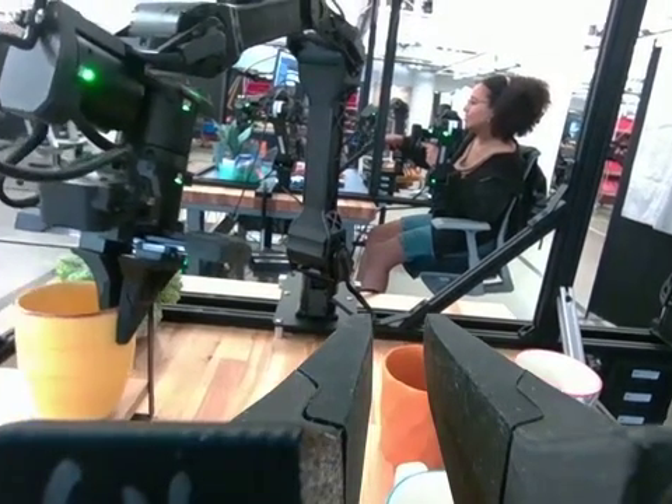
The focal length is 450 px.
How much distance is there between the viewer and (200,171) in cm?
199.5

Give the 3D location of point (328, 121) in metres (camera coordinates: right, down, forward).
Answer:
(-0.009, -0.171, 0.595)

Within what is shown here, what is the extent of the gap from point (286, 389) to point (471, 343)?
38 mm

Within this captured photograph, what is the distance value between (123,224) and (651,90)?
318.9 cm

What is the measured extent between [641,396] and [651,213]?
7.241 feet

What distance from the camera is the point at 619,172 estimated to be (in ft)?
9.384

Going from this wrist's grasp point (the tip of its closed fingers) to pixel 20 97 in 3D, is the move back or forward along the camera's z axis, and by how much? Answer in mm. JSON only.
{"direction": "forward", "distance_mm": 193}

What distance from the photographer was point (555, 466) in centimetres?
4.9

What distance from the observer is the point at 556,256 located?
665mm

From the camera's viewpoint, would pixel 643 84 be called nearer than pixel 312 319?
No

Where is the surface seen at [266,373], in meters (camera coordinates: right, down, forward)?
(-0.087, 0.154, 0.583)

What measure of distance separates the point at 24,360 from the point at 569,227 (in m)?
0.664

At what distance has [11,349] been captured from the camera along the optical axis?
554 mm

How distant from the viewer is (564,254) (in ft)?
2.168

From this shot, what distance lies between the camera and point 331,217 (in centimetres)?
64.1

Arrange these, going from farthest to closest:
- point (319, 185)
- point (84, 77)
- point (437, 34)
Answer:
point (437, 34), point (319, 185), point (84, 77)

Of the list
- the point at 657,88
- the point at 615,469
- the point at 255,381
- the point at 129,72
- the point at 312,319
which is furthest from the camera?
the point at 657,88

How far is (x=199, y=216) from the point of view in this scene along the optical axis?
5.783 ft

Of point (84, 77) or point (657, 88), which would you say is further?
point (657, 88)

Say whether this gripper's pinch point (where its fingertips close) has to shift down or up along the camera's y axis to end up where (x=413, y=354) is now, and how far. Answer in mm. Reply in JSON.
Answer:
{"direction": "down", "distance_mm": 88}

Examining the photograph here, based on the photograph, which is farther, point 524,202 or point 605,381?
point 524,202

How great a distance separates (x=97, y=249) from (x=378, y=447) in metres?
0.325

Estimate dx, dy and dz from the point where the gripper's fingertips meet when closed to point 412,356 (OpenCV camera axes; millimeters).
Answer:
(64, 89, 362)

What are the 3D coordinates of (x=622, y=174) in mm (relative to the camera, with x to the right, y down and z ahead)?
(1818, -494, 2760)

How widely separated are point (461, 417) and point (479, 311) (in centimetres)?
76.5

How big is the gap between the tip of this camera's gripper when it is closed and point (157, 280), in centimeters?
32.4

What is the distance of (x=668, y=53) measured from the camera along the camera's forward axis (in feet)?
8.202
